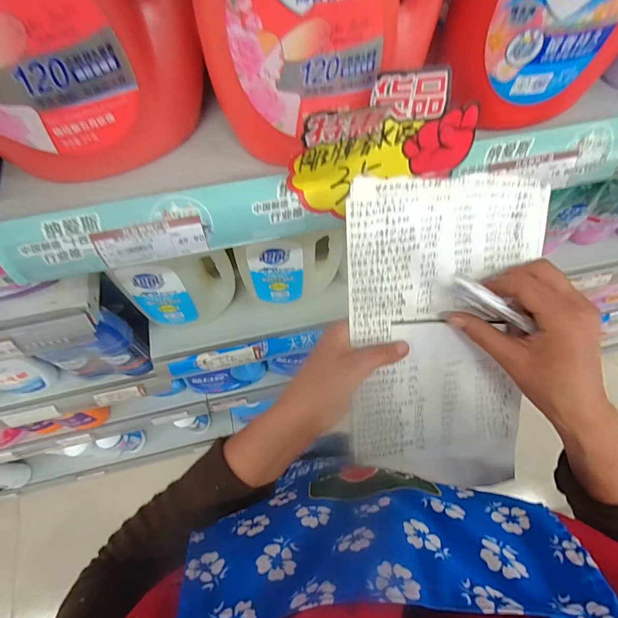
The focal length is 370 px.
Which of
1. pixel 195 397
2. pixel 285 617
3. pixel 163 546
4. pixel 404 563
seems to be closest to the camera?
pixel 285 617

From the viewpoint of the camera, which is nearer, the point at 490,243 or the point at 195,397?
the point at 490,243

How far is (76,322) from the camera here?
0.439 metres

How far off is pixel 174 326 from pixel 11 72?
411 millimetres

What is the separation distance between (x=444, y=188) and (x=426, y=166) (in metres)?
0.056

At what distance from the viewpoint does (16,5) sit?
21.7 centimetres

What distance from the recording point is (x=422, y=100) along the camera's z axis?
29.3cm

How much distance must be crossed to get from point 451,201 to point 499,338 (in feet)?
0.373

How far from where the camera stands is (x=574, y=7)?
0.891 feet

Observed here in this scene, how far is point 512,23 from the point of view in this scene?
0.921 ft

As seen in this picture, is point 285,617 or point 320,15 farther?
point 320,15

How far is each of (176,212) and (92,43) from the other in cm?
12.4

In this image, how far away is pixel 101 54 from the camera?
25.7 centimetres

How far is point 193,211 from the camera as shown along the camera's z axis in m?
0.325

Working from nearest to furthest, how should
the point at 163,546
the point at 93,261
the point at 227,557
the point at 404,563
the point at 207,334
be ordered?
the point at 404,563 → the point at 227,557 → the point at 163,546 → the point at 93,261 → the point at 207,334

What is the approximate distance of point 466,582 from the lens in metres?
0.194

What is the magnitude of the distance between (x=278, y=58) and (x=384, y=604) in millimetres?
332

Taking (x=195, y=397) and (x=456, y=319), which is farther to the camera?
(x=195, y=397)

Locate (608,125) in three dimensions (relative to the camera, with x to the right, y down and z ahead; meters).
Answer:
(0.285, -0.175, 0.357)

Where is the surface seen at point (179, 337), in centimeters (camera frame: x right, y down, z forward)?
(-21.7, 4.8, 61.4)

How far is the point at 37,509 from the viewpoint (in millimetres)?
1224

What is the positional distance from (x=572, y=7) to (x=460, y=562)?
0.382 meters

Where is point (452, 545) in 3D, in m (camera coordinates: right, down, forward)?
(0.086, 0.141, 0.220)
